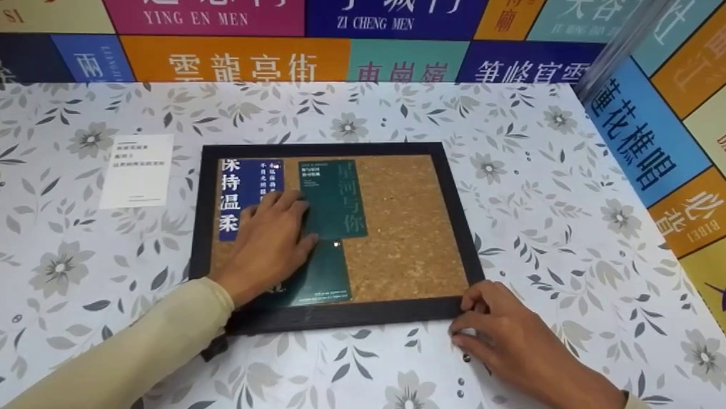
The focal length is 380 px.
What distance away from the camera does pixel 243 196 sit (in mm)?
542

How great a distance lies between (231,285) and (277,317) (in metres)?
0.104

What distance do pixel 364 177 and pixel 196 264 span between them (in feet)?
0.905

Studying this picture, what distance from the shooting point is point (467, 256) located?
0.544m

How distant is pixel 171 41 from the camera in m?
0.617

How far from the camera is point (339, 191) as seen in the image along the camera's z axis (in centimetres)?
57.0

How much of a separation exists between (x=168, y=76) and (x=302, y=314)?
49.2 centimetres

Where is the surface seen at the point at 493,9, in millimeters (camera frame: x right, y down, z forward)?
(221, -330, 665)

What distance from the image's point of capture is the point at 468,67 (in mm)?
751

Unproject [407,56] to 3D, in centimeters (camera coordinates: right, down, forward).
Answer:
(8.2, -27.5, 71.6)

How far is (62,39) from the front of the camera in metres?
0.578

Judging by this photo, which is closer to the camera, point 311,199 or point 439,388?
point 439,388

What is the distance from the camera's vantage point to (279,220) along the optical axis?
0.447 m

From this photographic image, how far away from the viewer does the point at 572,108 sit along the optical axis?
2.554ft

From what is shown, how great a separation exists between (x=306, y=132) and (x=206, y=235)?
248 mm

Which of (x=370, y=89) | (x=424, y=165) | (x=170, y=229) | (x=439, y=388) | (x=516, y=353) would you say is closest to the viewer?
(x=516, y=353)

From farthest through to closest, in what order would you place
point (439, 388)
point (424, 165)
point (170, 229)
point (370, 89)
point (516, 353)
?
point (370, 89), point (424, 165), point (170, 229), point (439, 388), point (516, 353)

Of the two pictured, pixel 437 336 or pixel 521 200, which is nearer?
pixel 437 336

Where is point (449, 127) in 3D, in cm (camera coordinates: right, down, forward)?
(15.6, -13.9, 70.1)

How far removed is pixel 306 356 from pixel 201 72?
521 mm

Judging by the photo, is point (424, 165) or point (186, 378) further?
point (424, 165)

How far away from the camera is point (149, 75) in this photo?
64.8 cm

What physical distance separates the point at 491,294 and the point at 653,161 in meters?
0.477
